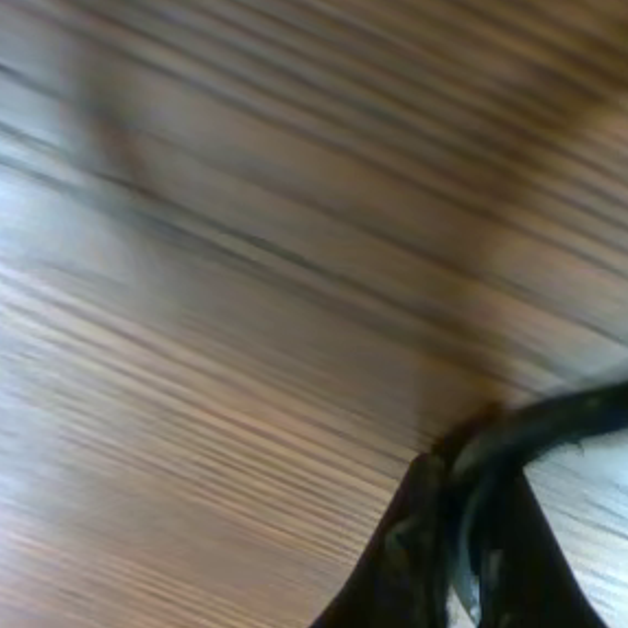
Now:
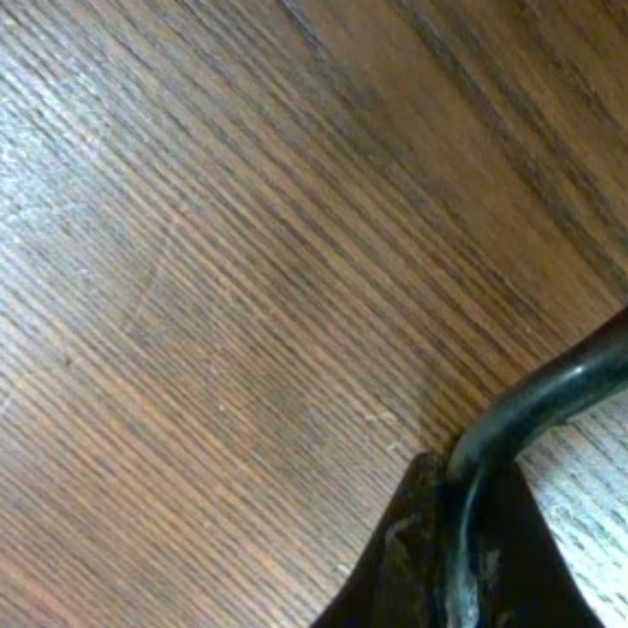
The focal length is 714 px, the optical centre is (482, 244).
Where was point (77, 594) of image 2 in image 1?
out of view
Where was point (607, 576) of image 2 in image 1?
out of view
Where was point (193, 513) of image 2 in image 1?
out of view
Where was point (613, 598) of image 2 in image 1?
out of view
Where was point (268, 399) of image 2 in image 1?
out of view
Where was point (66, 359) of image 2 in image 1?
out of view
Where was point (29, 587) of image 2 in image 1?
out of view
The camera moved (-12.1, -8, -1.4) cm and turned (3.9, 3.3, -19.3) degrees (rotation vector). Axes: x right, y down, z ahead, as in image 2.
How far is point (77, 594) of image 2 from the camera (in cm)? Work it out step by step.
Match in image 1: out of view, so can't triangulate
Estimated depth ≈ 11.8 cm
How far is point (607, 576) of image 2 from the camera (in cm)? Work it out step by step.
Match in image 1: out of view, so can't triangulate
Estimated depth ≈ 9.8 cm
